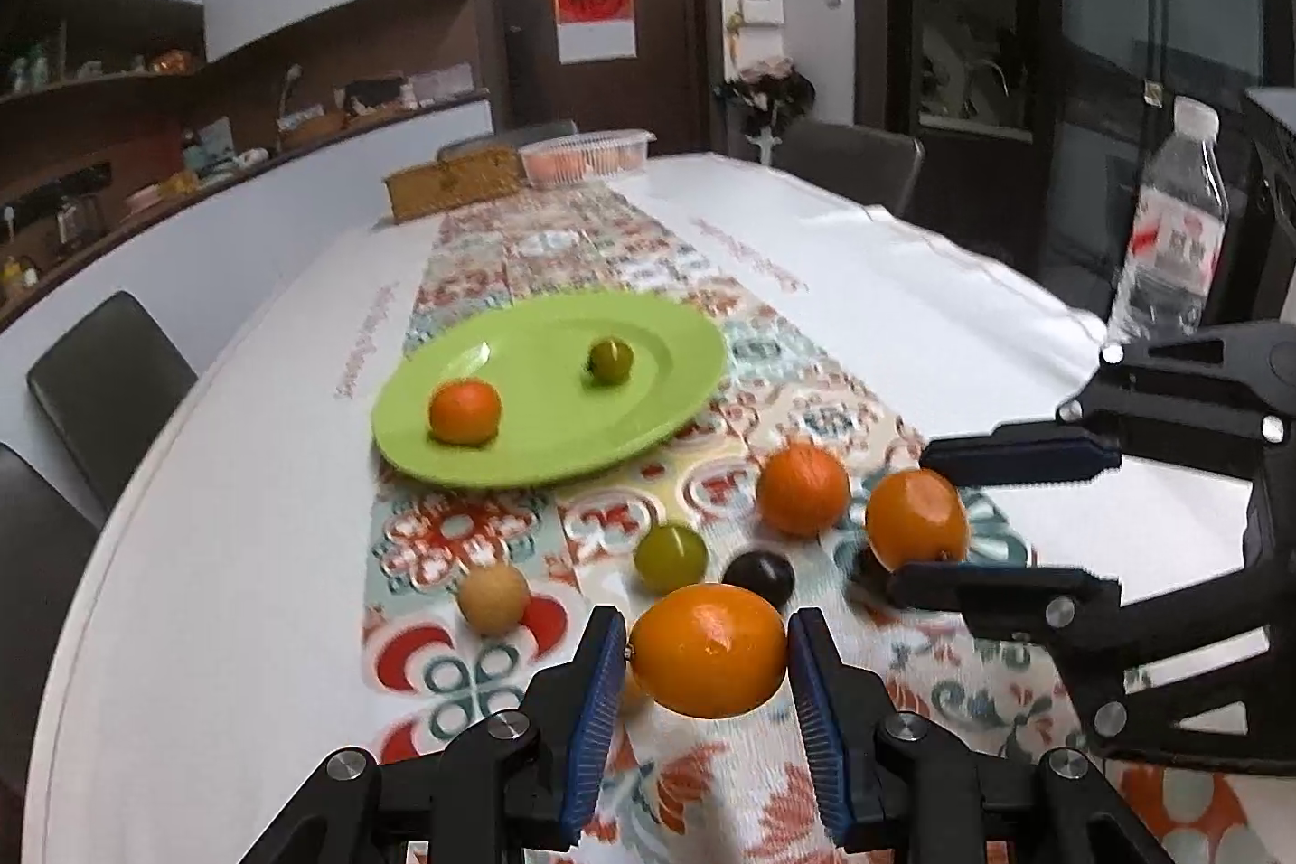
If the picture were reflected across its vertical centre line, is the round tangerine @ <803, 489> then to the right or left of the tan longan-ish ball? left
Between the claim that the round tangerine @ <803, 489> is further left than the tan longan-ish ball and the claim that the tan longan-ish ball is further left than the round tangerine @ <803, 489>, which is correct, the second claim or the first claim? the second claim
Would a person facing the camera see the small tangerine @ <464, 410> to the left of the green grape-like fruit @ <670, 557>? no
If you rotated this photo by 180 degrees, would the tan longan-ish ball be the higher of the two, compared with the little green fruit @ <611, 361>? yes
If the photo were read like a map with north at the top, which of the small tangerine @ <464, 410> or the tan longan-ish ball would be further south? the tan longan-ish ball
